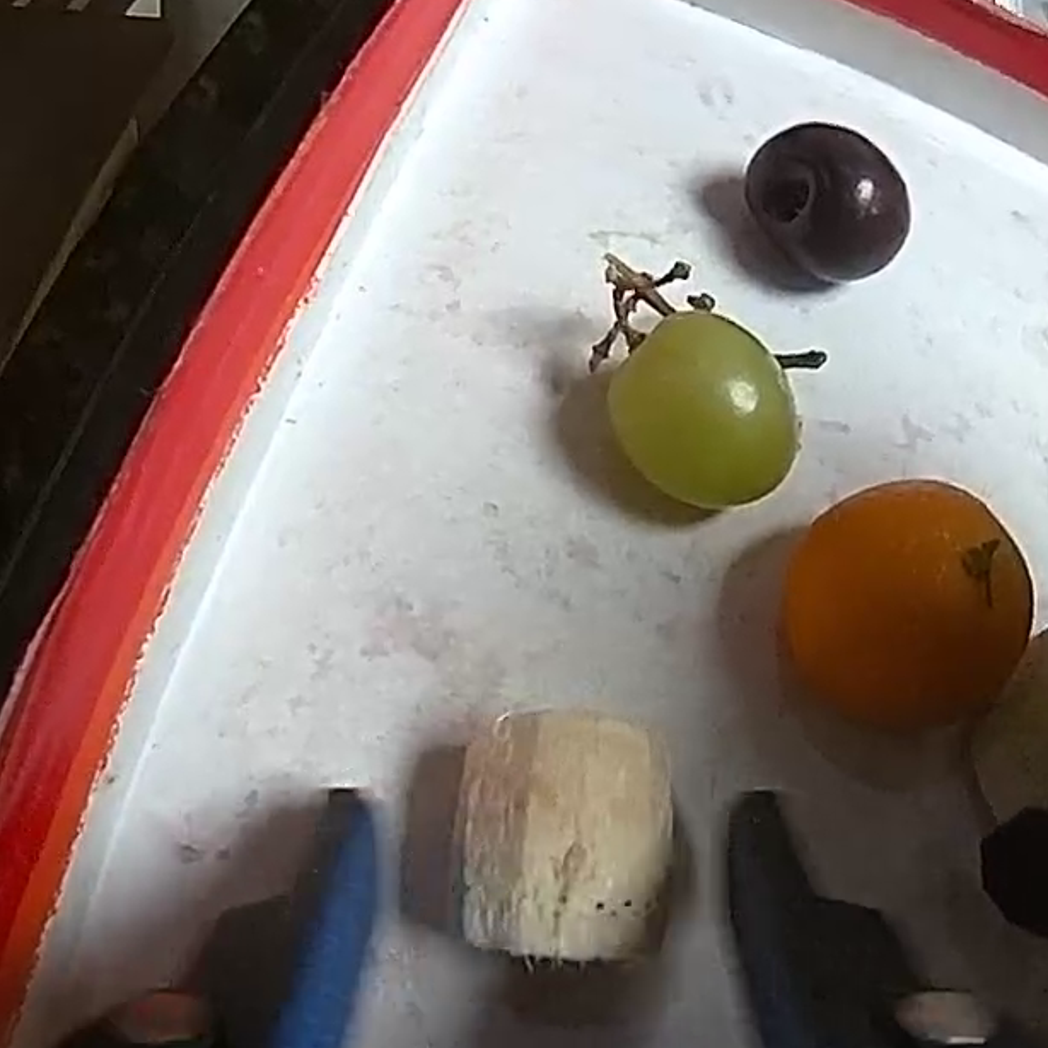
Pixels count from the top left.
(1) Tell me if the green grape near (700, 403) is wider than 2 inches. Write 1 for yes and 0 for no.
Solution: 0
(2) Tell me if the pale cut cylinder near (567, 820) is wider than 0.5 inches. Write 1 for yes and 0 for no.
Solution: 1
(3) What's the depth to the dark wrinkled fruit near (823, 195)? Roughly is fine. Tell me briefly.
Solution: Looks like 6 inches.
